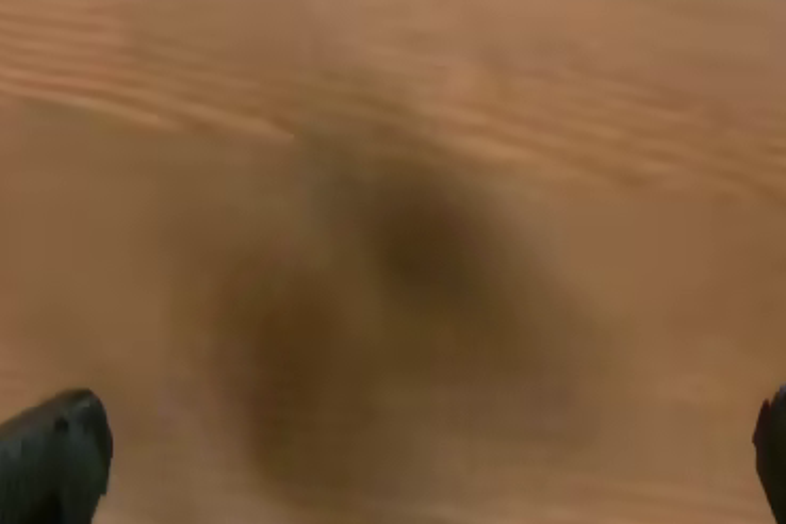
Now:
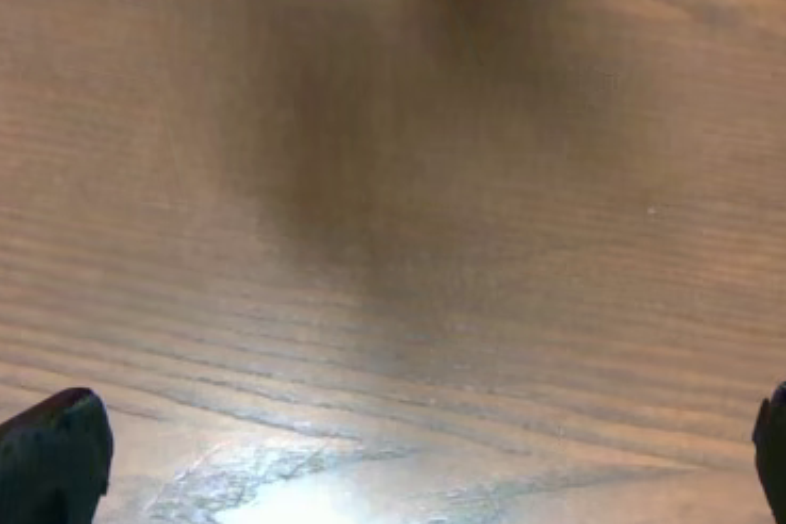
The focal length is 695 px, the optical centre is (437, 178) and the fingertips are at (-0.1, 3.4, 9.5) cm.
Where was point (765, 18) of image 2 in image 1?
[677, 182]
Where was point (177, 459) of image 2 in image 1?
out of view
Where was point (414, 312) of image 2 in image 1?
[388, 432]
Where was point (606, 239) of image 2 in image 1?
[564, 362]
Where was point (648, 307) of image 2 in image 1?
[613, 425]
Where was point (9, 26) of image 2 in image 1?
[48, 188]
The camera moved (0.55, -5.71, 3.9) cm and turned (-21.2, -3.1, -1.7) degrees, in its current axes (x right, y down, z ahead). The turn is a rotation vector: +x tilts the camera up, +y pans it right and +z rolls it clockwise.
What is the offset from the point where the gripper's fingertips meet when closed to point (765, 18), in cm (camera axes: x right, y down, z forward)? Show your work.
Same point in image 1: (677, 182)
Lens distortion: small
Without the rotation = (677, 182) rotated by (21.2, 3.1, 1.7) degrees = (742, -81)
Parallax in y = -81 - 18 = -99 px
Pixels from centre = -81 - 178 = -259 px
Depth = (focal length × move down - pixels from centre × move ahead) / parallax = (695 × (-5.71) - (-259) × 3.9) / (-99) = (-3968.45 - (-1010.1)) / (-99) = -2958.35 / (-99) = 29.9 cm
Right of the camera = (x - centre x) × depth / focal length = (765 - 437) × 29.9 / 695 = 14.1 cm
Down from the camera = (y - centre y) × depth / focal length = (18 - 178) × 29.9 / 695 = -6.9 cm
Offset = (right, down, depth) - fingertips = (14.1, -6.9, 29.9) - (-0.1, 3.4, 9.5) = (14.2, -10.3, 20.4) cm
Would closing now pinch that exact spot? no
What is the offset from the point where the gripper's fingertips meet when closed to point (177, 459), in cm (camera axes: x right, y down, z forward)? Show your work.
Same point in image 1: out of view, so can't triangulate
Depth ≈ 24.7 cm
Right of the camera = (x - centre x) × depth / focal length = (177 - 437) × 24.7 / 695 = -9.2 cm
Down from the camera = (y - centre y) × depth / focal length = (459 - 178) × 24.7 / 695 = 10.0 cm
Offset = (right, down, depth) - fingertips = (-9.2, 10.0, 24.7) - (-0.1, 3.4, 9.5) = (-9.1, 6.6, 15.2) cm
Would closing now pinch that exact spot? no
